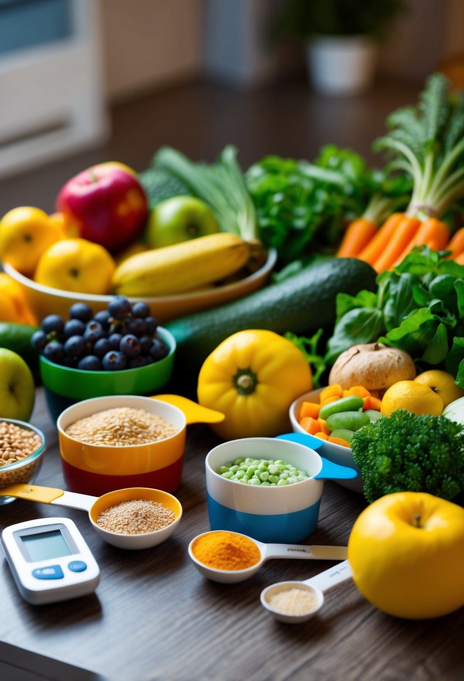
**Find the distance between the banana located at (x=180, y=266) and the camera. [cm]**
113.5 cm.

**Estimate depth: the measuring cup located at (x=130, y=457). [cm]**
93.3 cm.

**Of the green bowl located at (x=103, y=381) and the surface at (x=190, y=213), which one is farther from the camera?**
The surface at (x=190, y=213).

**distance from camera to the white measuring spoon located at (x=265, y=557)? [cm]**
86.9 cm.

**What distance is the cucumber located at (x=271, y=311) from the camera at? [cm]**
110.7 cm.

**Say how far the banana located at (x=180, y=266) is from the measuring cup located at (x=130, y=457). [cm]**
25.3 cm.

